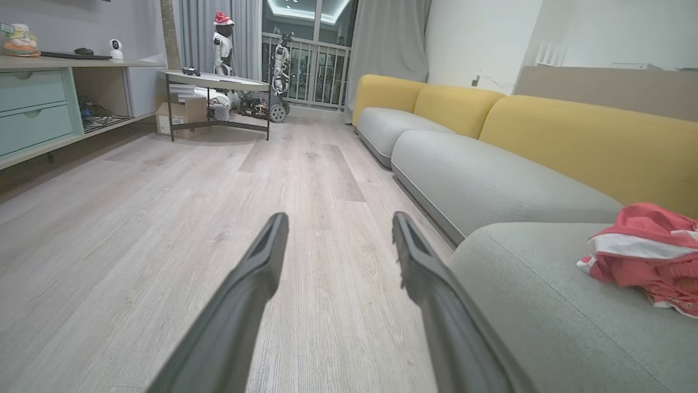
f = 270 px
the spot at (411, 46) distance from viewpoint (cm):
332
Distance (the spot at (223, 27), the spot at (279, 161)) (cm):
199
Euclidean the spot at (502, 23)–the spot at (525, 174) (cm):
178
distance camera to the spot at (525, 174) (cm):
105
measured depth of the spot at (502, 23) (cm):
213
